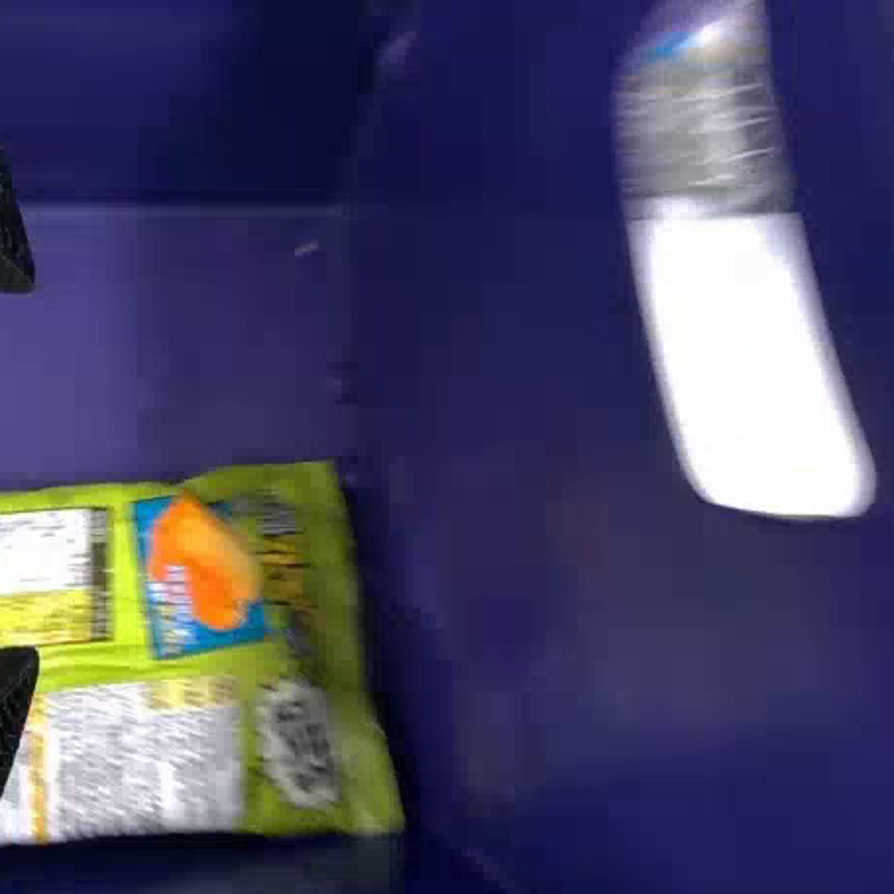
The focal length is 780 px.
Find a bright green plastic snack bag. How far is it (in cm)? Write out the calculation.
Pixel: (189, 614)
Endpoints: (91, 485), (103, 834)
Size in the image = sqrt((103 - 91)^2 + (834 - 485)^2) = 349 px
Actual size: about 13.7 cm
Depth = focal length * actual size / size in the image = 780 * 13.7 / 349 = 30.6 cm
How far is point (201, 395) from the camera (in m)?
0.379
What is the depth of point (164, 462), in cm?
37.0
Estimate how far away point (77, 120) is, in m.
0.334
